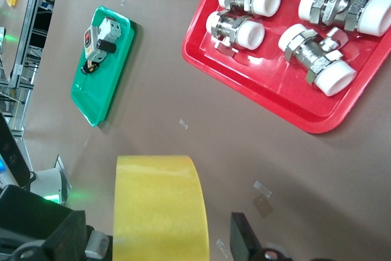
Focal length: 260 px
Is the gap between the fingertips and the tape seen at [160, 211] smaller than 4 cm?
Yes
